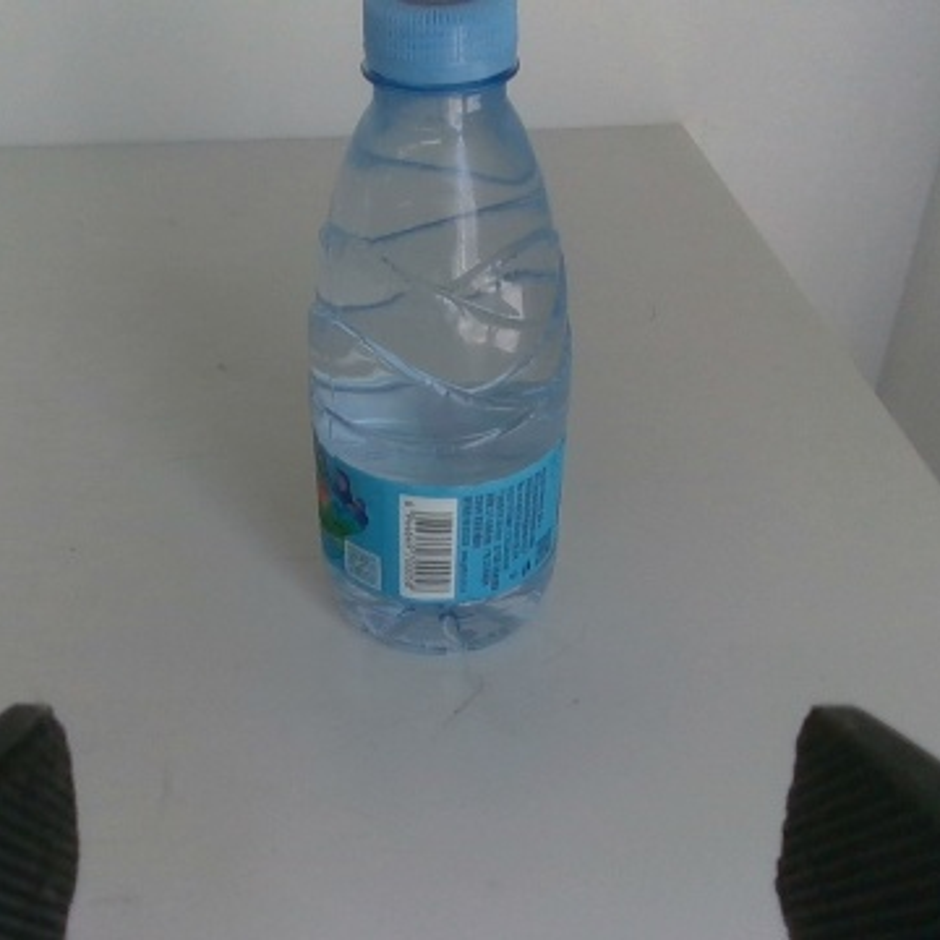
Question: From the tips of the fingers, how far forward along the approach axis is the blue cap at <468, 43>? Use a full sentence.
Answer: The axial distance from the jaws to the blue cap at <468, 43> is 14.5 centimetres.

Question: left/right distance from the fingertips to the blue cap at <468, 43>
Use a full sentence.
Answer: The lateral offset of the blue cap at <468, 43> from the gripper fingertips is 1.1 centimetres to the right.

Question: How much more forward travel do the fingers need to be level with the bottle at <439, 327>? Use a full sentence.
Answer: The remaining forward travel before the fingers are even with the bottle at <439, 327> is 15.5 centimetres.

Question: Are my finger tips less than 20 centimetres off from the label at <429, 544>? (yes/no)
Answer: Yes

